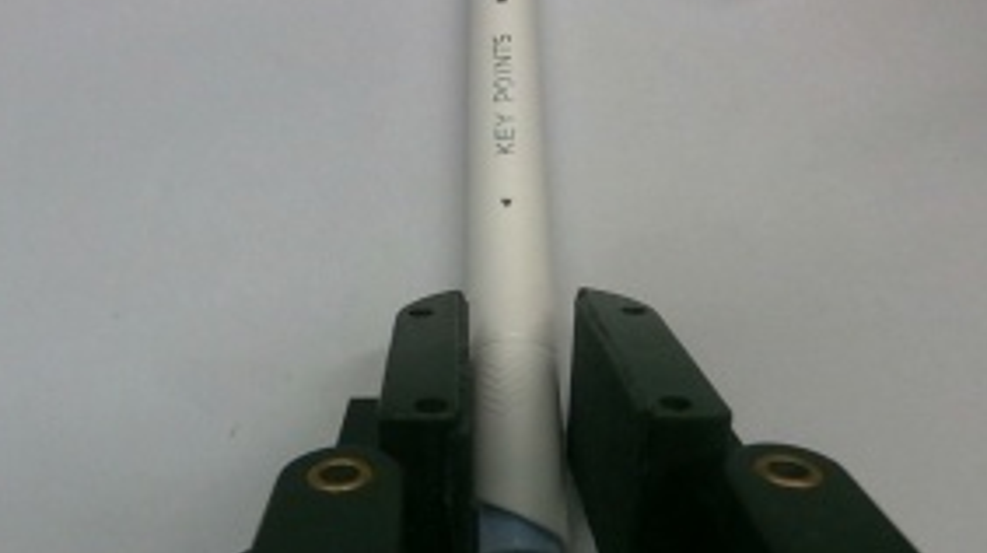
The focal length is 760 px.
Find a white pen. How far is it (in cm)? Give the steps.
Pixel: (512, 299)
Edges: (469, 272), (549, 269)
Apparent size = √((549 - 469)² + (272 - 269)²) = 80 px
True size ≈ 1.1 cm
Depth = focal length × true size / apparent size = 760 × 1.1 / 80 = 10.5 cm
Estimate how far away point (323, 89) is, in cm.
14.3
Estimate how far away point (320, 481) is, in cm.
7.2
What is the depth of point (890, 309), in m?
0.118
